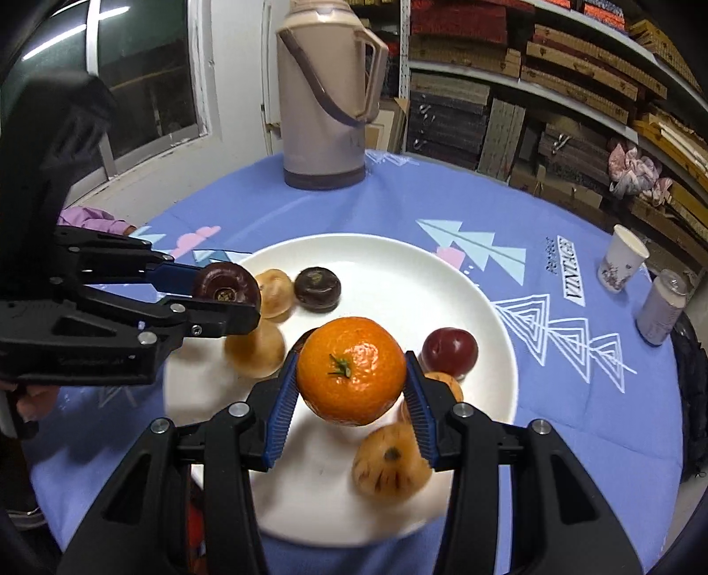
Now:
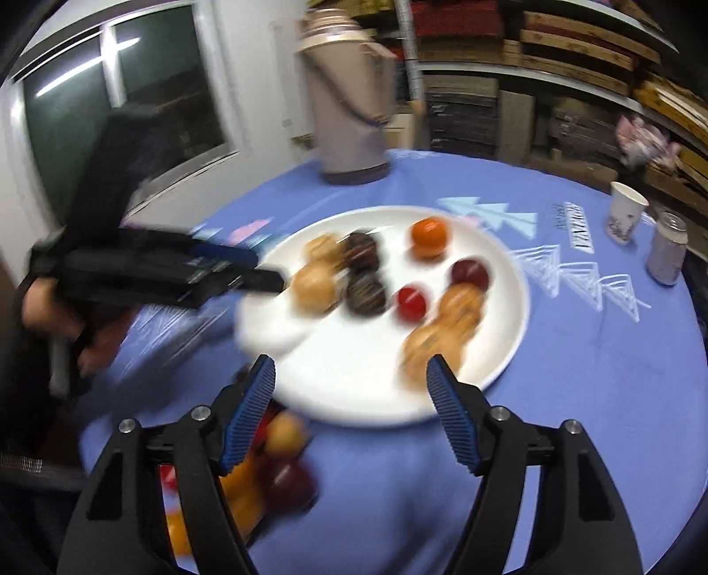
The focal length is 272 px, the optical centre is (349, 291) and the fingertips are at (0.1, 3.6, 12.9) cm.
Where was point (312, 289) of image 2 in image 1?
[257, 349]
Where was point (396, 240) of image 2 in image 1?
[363, 281]
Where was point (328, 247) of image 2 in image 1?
[279, 287]
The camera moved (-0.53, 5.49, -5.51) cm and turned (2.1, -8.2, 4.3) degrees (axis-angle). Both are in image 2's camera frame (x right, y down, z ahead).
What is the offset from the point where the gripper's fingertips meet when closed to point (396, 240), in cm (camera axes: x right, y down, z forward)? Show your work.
Match in image 1: (363, 281)
Lens distortion: small
Corrected for the turn = (363, 281) rotated by (-2.1, 8.2, -4.3) degrees = (402, 288)
Disparity in y = 288 - 240 = 48 px
Pixels from centre = 288 - 291 = -3 px
Depth = (focal length · move down - pixels from centre · move ahead) / disparity = (272 · 5.49 - (-3) · (-5.51)) / 48 = (1493.28 - 16.53) / 48 = 1476.75 / 48 = 30.8 cm
Right of the camera = (x - centre x) · depth / focal length = (396 - 349) · 30.8 / 272 = 5.3 cm
Down from the camera = (y - centre y) · depth / focal length = (240 - 291) · 30.8 / 272 = -5.8 cm
From the fingertips = (right, down, depth) - fingertips = (5.3, -5.8, 30.8) - (0.1, 3.6, 12.9) = (5.2, -9.4, 17.9) cm
Between the fingers? no
